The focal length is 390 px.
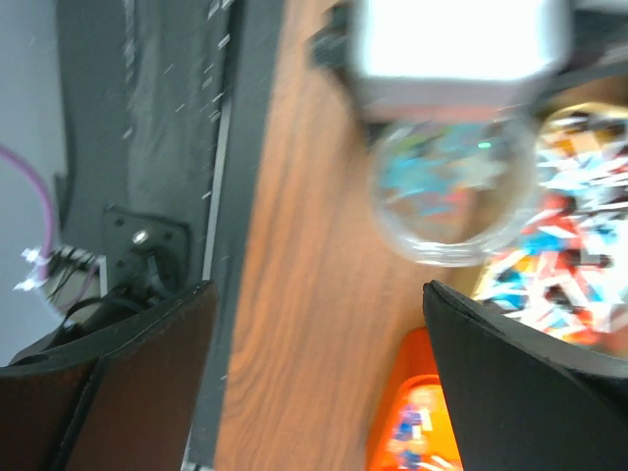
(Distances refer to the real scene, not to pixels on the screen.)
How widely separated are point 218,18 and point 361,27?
0.625ft

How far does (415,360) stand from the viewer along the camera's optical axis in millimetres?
294

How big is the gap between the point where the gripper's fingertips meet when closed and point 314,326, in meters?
0.20

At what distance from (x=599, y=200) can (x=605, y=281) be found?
6.4cm

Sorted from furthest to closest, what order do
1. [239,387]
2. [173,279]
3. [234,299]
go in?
[239,387] > [234,299] > [173,279]

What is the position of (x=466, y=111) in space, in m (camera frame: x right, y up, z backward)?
(0.036, 0.033, -0.097)

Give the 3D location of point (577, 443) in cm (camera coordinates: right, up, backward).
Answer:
(4.2, -3.3, -6.2)

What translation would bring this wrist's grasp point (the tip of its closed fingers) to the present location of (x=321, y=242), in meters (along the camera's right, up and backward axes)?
(0.001, 0.017, -0.150)

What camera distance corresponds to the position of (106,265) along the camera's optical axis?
1.062ft

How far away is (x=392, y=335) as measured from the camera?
1.080 ft

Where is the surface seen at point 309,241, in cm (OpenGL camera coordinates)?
(-1.0, 0.0, -30.0)

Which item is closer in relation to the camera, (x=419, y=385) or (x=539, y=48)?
(x=539, y=48)

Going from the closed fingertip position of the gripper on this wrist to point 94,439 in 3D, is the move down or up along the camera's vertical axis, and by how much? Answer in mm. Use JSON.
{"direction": "down", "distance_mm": 19}

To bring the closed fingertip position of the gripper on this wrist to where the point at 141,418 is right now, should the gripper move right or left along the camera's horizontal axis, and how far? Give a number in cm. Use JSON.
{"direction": "left", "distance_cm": 4.1}

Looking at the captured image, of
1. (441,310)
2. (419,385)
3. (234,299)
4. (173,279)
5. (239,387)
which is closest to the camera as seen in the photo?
(441,310)

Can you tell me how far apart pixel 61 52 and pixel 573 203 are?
349 mm

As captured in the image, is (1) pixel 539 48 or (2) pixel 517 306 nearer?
(1) pixel 539 48

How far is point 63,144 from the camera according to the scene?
28.4cm

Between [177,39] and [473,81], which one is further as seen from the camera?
[177,39]

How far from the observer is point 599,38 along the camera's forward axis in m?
0.08

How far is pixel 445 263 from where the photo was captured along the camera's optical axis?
0.16 metres

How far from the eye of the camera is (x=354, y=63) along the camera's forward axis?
0.09 metres

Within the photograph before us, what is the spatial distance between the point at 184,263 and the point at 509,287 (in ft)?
0.83

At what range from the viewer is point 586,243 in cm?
25.3

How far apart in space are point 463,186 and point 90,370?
17.1 centimetres

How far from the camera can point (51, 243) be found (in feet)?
1.07
